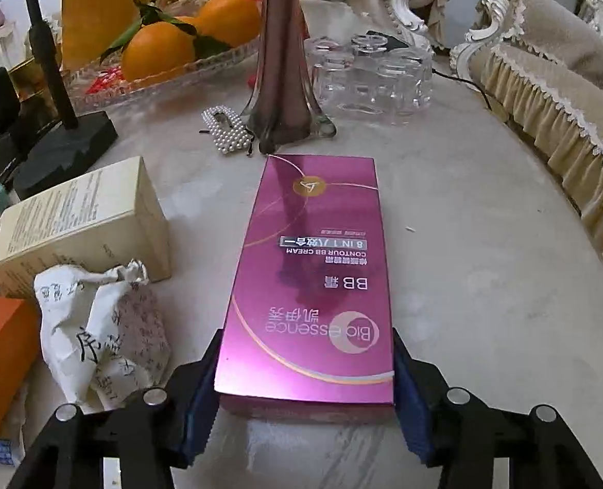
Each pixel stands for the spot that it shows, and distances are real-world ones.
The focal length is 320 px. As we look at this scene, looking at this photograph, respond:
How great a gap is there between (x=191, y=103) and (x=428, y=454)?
12.80 inches

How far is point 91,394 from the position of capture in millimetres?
88

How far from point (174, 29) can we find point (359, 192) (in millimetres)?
238

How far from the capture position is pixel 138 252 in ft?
0.421

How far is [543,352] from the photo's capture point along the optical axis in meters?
0.112

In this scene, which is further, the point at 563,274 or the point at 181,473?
the point at 563,274

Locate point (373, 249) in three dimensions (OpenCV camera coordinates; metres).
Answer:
(0.028, 0.002, 0.122)

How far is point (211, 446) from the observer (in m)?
0.097

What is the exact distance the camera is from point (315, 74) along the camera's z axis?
23.4 centimetres

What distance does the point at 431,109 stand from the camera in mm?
265

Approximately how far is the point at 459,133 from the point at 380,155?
91mm

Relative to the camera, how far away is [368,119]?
0.245 metres

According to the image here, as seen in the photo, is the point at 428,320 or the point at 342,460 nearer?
the point at 342,460

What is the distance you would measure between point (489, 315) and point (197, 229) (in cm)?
15.8

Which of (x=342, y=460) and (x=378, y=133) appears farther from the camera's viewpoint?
(x=378, y=133)

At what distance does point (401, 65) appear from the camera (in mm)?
233

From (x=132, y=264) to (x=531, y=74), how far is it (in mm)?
908

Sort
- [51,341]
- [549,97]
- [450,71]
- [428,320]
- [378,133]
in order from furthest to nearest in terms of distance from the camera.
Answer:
[450,71]
[549,97]
[378,133]
[428,320]
[51,341]

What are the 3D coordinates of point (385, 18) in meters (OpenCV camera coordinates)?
(0.274, -0.756, 0.828)

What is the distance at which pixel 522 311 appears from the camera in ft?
0.418

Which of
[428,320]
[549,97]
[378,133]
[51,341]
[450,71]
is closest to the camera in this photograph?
[51,341]

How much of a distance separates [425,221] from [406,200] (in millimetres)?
19

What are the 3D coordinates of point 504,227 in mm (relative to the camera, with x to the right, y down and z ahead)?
(124, -11, 165)
